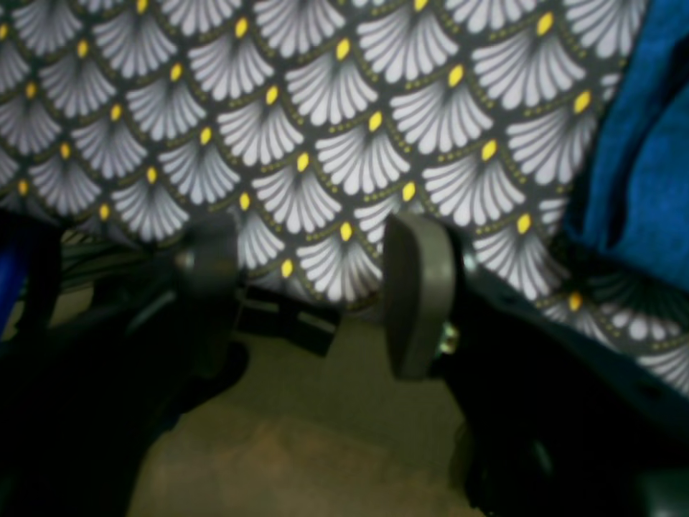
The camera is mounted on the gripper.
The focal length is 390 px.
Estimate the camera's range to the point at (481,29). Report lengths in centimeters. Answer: 13.2 centimeters.
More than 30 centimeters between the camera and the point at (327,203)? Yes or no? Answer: No.
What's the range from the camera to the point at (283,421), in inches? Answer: 39.2 inches.
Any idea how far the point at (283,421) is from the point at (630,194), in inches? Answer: 39.7 inches.
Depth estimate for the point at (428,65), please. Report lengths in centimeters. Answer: 13.5 centimeters.
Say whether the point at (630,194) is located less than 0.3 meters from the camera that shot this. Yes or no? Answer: Yes.
